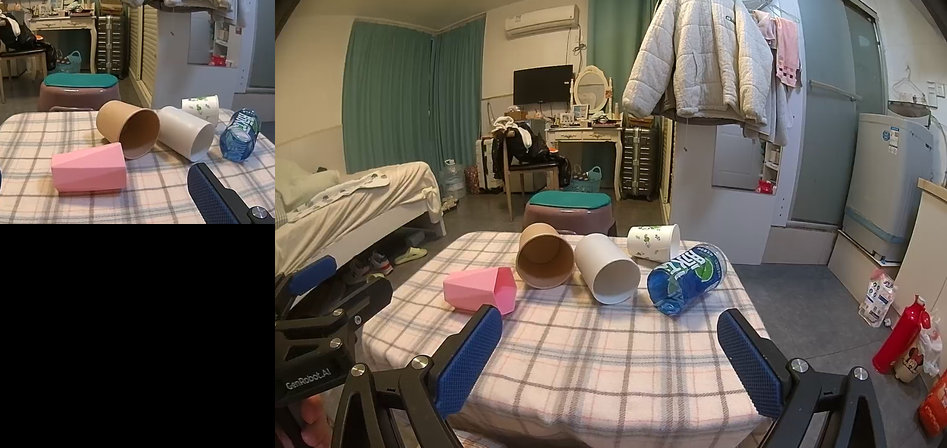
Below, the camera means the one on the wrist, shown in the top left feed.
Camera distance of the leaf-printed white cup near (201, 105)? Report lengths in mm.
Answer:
approx. 479 mm
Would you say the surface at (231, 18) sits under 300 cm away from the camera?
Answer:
yes
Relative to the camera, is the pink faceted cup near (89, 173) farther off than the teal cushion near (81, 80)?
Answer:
no
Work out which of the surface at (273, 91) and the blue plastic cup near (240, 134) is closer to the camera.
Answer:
the blue plastic cup near (240, 134)
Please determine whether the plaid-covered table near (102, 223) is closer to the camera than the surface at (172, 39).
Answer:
yes
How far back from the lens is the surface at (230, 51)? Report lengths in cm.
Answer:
approx. 151.7 cm
